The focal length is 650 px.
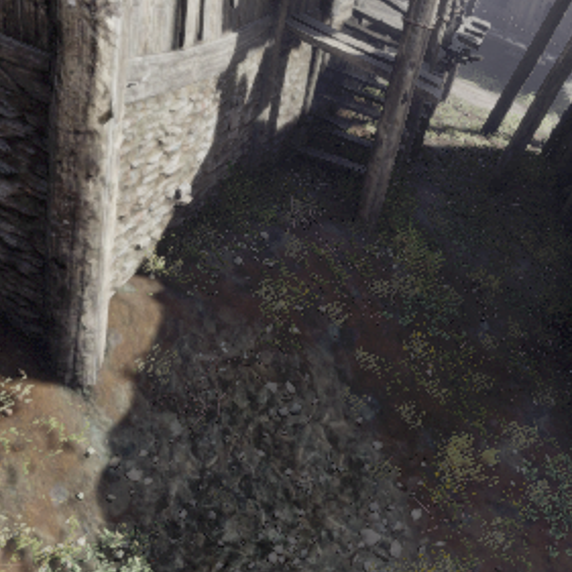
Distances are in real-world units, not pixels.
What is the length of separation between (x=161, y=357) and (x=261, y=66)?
495 centimetres

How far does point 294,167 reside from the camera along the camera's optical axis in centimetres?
1280

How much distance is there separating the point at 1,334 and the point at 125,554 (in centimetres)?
254

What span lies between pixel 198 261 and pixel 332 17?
22.0 ft

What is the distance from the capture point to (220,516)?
7.75 m

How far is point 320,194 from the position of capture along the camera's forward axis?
12.0m

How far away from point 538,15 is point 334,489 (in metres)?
27.4

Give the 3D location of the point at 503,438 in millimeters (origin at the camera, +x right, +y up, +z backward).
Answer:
(3403, -2391, -9590)

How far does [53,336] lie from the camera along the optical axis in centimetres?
708

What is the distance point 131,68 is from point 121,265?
2273 millimetres

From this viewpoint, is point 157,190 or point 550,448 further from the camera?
point 550,448

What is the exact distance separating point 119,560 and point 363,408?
3733mm

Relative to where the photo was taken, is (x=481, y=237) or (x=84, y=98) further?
(x=481, y=237)

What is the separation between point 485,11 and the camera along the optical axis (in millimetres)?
27214

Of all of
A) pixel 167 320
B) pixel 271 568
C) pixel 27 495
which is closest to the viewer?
pixel 27 495

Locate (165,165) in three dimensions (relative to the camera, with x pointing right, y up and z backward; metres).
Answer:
(-1.31, 1.39, -8.24)

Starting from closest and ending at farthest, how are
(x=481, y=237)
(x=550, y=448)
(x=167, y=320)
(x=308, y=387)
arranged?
(x=167, y=320)
(x=308, y=387)
(x=550, y=448)
(x=481, y=237)

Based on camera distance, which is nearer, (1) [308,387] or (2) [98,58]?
(2) [98,58]

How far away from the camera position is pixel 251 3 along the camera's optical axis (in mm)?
9242

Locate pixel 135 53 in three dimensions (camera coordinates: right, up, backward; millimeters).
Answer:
(-1353, 2212, -6859)

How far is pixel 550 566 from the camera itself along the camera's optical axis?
8055mm

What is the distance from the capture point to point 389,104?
33.6ft

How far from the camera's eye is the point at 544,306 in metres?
12.1
